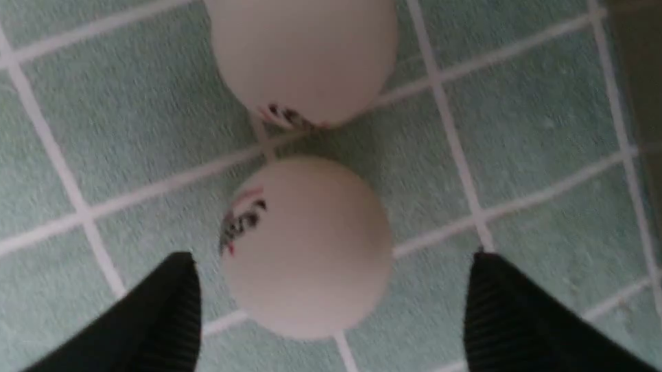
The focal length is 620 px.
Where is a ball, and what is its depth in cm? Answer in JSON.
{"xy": [305, 241], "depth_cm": 12.4}
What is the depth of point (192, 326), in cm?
10.9
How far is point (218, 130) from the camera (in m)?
0.152
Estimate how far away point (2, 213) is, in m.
0.147
